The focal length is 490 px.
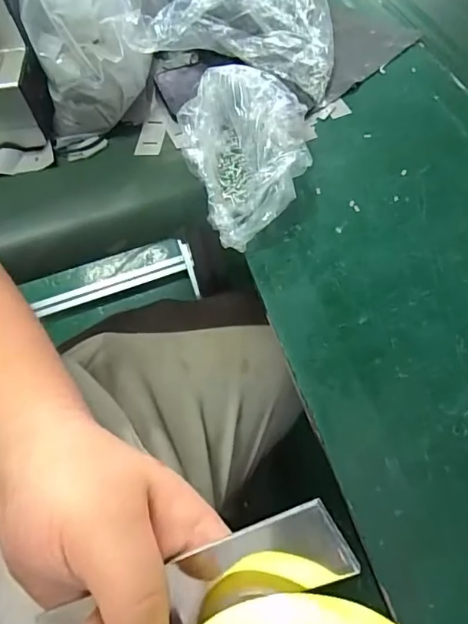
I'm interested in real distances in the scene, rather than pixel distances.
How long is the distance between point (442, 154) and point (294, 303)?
214 millimetres

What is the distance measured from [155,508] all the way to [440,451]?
21.4 cm

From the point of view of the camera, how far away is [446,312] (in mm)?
376

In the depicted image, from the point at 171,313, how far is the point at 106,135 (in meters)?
0.21

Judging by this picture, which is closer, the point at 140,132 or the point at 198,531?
the point at 198,531

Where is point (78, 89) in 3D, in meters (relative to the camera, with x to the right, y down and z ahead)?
(-0.144, -0.208, 0.424)

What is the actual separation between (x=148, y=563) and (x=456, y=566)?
0.707ft

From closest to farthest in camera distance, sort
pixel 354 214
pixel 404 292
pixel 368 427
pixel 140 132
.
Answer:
1. pixel 368 427
2. pixel 404 292
3. pixel 354 214
4. pixel 140 132

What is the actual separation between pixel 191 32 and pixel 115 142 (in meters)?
0.13

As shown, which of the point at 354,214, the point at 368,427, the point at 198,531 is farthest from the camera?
the point at 354,214

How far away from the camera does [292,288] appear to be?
1.292 ft

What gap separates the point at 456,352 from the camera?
0.36 meters

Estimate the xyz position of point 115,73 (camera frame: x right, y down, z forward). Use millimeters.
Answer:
(-112, -227, 428)

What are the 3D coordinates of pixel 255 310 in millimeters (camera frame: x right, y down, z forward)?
(25, -7, 570)

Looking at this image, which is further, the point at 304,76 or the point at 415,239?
the point at 304,76

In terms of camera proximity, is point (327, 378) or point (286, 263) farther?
point (286, 263)

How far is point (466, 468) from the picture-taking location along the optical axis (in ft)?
1.09

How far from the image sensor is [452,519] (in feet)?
1.05

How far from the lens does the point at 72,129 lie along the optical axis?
0.46 metres

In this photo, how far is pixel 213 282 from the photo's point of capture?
60.5cm

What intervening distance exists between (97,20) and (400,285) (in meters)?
0.36

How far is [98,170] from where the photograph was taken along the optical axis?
46.1 cm

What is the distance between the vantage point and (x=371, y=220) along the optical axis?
16.61 inches
